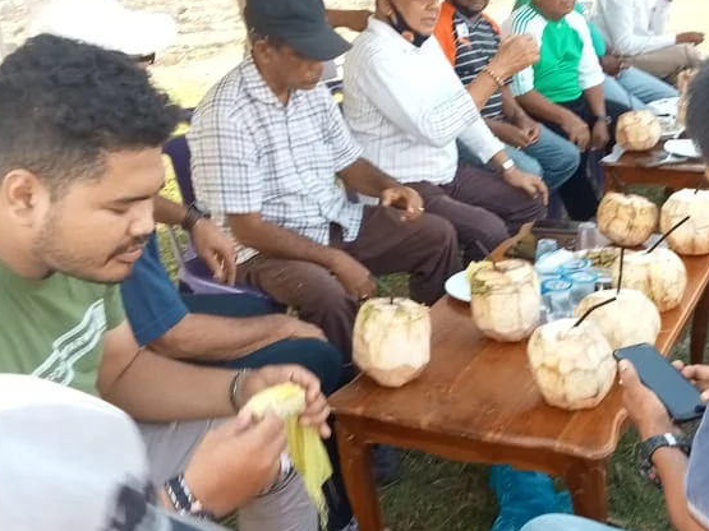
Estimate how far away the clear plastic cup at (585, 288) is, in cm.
269.3
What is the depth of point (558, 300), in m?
2.646
